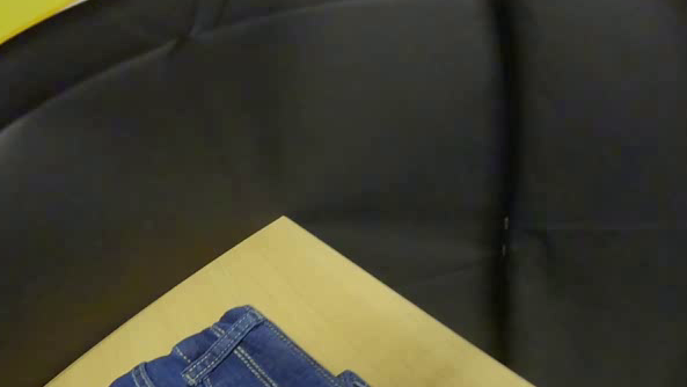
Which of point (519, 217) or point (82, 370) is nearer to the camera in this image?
point (82, 370)

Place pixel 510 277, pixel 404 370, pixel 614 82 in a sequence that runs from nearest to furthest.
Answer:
pixel 404 370, pixel 614 82, pixel 510 277

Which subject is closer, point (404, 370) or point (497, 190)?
point (404, 370)

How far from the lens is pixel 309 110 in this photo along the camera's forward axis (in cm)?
33.7

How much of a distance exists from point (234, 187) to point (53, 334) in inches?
9.34

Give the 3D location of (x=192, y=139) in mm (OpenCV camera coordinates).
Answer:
(-120, -55, 283)

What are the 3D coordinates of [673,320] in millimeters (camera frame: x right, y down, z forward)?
(422, 146, 307)

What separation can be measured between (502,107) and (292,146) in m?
0.244

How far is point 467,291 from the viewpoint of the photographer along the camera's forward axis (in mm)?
422

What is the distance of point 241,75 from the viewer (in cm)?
28.4

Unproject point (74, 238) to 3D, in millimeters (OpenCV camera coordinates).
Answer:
(-216, 24, 241)

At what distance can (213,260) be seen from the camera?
348mm

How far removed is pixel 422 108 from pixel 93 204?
329 mm

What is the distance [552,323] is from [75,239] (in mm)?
510

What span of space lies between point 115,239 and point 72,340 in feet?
0.429

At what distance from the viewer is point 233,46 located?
26.8 centimetres

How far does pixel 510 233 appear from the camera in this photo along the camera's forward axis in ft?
1.430

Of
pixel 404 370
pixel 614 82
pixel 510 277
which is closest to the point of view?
pixel 404 370

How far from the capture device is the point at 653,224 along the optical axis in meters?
0.312

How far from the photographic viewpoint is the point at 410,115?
0.389 m

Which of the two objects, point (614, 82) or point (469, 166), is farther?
point (469, 166)

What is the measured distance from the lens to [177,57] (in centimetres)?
24.4

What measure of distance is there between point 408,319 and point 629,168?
0.308 metres
